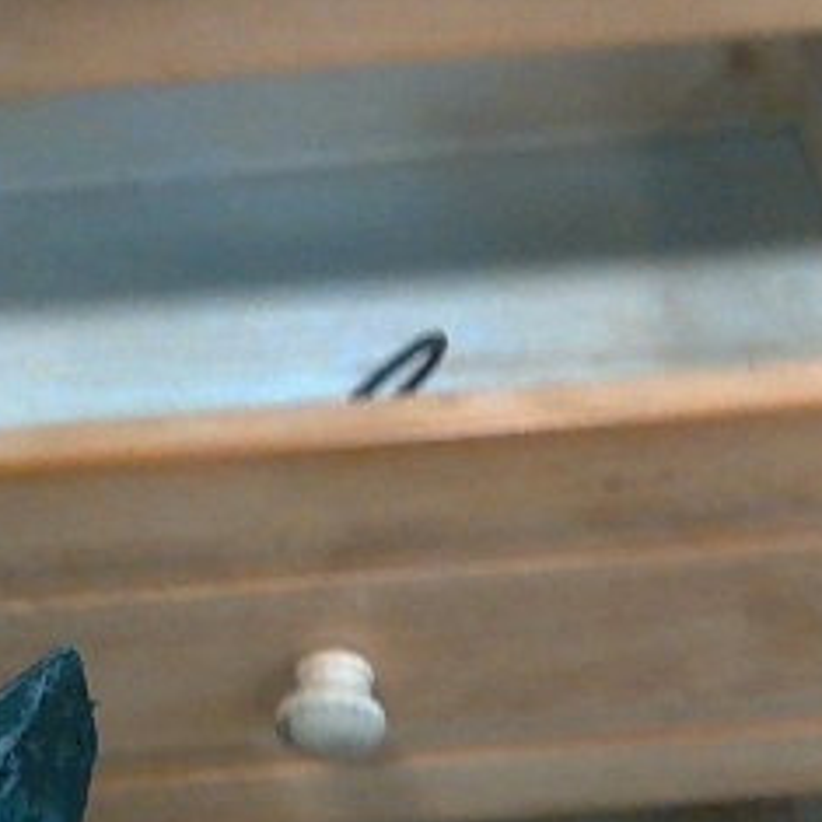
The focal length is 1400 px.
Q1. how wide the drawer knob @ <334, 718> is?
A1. approximately 0.022 meters

